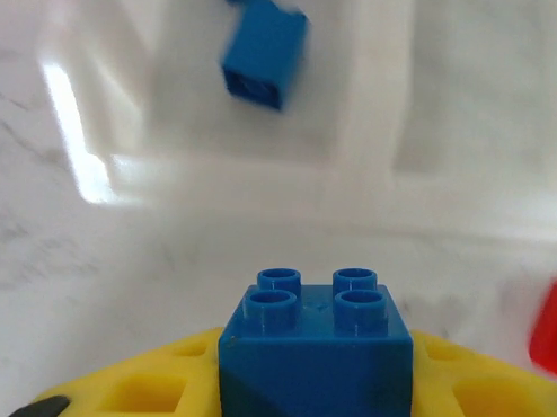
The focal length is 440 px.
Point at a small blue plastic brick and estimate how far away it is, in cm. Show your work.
Pixel: (261, 63)
Opposite edges: (247, 99), (280, 9)
Apparent span = sqrt((280 - 247)^2 + (99 - 9)^2) = 96 px
Physical span: about 4.7 cm
Distance = focal length * physical span / apparent span = 440 * 4.7 / 96 = 21.5 cm
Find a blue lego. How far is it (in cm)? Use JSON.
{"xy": [316, 356], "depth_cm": 7.0}
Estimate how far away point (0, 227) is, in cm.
21.8
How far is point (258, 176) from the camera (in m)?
0.186
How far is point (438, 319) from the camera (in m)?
0.226
